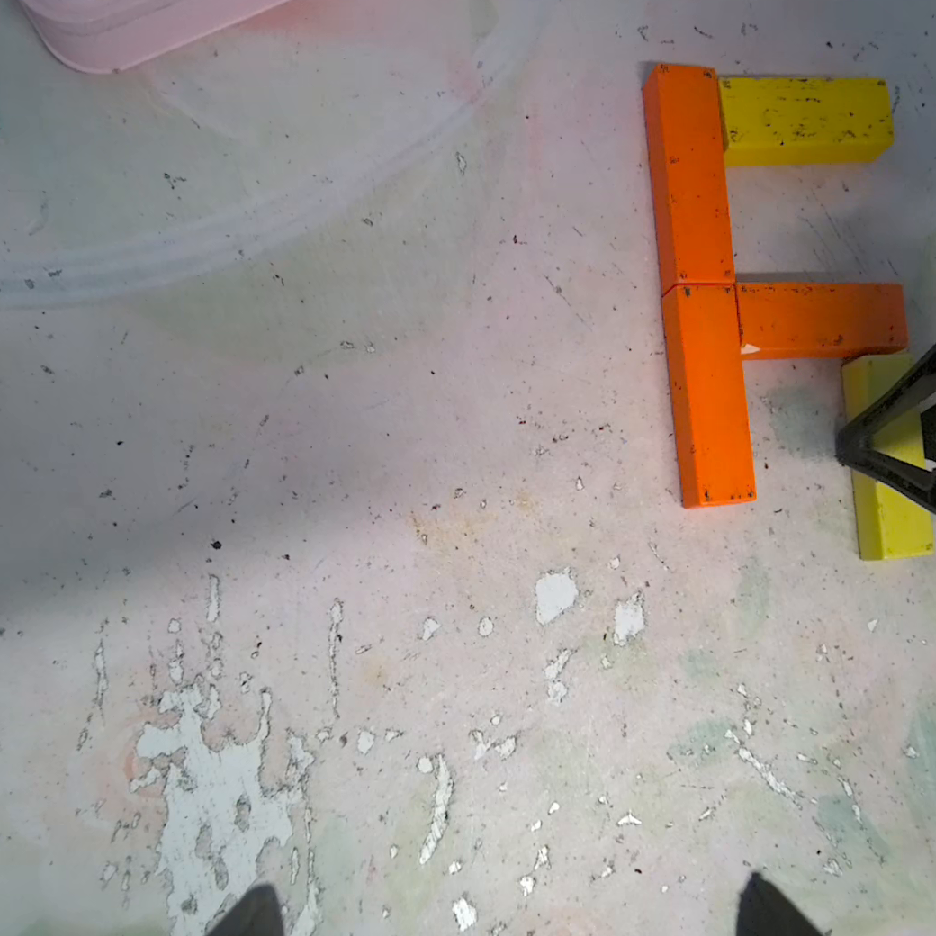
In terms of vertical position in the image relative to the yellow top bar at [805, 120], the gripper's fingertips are further down.
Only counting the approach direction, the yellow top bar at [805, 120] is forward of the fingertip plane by 26.2 cm.
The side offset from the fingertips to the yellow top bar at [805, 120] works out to 13.4 cm right.
